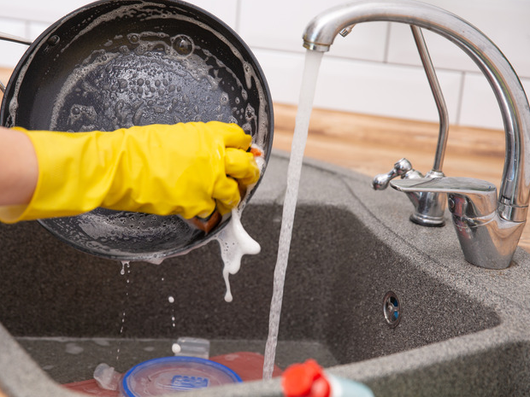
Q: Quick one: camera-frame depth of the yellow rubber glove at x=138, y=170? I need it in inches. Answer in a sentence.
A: The depth of the yellow rubber glove at x=138, y=170 is 34.0 in.
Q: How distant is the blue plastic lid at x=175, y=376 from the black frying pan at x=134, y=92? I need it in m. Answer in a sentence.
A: The distance from the black frying pan at x=134, y=92 to the blue plastic lid at x=175, y=376 is 0.322 m.
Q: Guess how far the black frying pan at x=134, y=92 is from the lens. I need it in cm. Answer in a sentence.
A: From where the picture was taken, the black frying pan at x=134, y=92 is about 100.9 cm away.
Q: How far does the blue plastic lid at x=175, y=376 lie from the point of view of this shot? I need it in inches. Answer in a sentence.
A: In this image, the depth of the blue plastic lid at x=175, y=376 is roughly 43.4 in.
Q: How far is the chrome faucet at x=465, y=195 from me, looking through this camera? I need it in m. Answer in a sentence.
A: Measured from the camera, the chrome faucet at x=465, y=195 is 0.980 m away.
